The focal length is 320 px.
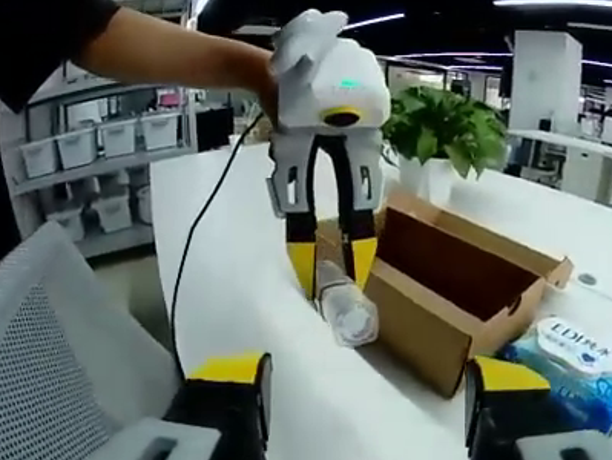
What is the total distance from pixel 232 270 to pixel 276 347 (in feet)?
0.650

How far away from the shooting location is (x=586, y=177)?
7.242 feet

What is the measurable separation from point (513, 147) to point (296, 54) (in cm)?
430.3

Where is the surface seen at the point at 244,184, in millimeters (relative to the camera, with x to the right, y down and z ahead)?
(-194, -138, 996)

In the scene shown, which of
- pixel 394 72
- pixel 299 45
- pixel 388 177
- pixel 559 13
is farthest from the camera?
pixel 394 72

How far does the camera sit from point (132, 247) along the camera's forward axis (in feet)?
7.942

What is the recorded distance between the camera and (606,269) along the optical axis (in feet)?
1.368

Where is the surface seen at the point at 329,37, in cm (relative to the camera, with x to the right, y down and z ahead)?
(1.0, -11.8, 17.3)

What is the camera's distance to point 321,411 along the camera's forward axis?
280mm

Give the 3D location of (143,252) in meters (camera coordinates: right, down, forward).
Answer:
(-1.301, 0.191, 2.342)

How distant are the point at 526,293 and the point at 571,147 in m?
3.179

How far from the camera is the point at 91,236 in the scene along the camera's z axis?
83.91 inches

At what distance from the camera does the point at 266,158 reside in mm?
1366

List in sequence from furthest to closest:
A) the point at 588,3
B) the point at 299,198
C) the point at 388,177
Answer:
the point at 588,3 > the point at 388,177 > the point at 299,198

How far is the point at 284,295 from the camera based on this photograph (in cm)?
46.5

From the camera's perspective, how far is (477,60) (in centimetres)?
477.3

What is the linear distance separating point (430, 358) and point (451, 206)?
1.912 ft

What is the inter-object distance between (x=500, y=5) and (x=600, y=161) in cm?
279.2

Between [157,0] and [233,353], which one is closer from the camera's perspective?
[233,353]

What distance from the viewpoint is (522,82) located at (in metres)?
4.135

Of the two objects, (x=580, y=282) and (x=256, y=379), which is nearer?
(x=256, y=379)

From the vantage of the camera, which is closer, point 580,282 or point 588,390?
point 588,390

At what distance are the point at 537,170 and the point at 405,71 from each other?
10.780 feet
